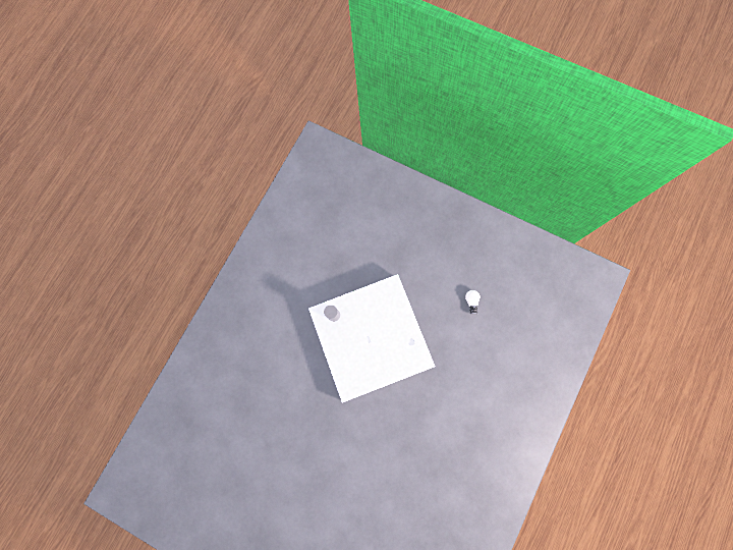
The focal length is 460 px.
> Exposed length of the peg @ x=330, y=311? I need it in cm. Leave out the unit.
4.8
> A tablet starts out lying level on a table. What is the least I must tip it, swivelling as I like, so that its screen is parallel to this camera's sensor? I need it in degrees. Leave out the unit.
12
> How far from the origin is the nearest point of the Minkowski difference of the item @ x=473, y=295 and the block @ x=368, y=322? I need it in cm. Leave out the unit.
9.1
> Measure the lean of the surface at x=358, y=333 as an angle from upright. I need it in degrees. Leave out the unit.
90
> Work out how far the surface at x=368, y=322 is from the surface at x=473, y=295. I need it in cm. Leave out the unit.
18.4
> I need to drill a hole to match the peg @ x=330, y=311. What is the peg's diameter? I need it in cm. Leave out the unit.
2.2
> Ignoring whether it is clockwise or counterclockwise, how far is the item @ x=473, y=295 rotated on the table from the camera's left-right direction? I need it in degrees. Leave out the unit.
89
